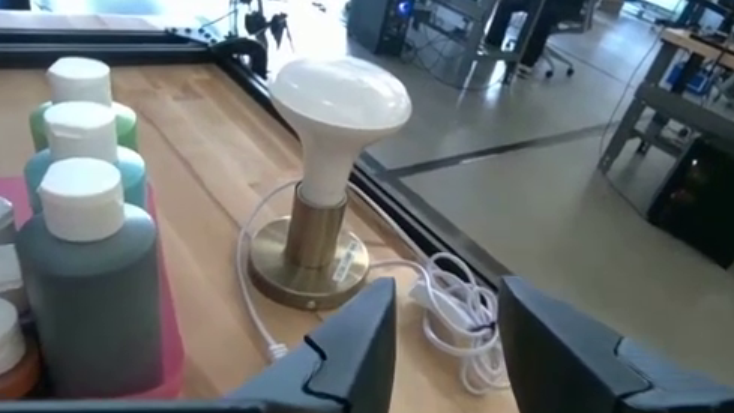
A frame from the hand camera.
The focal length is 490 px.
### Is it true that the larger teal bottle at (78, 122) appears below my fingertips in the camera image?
No.

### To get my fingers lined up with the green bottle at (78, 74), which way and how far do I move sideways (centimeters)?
17.8 centimeters to the left.

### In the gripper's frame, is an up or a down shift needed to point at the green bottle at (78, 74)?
In the gripper frame, pointing straight at the green bottle at (78, 74) requires the gripper to move up.

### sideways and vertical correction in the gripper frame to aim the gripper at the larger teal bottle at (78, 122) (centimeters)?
Move the gripper 15.5 centimeters to the left and 2.1 centimeters up.

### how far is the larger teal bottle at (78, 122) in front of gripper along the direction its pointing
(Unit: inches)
Around 4.6 inches to go.

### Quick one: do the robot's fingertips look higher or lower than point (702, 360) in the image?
The robot's fingertips are higher in the image.

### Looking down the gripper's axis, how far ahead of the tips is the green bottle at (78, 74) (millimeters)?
I'd say 156 millimeters.

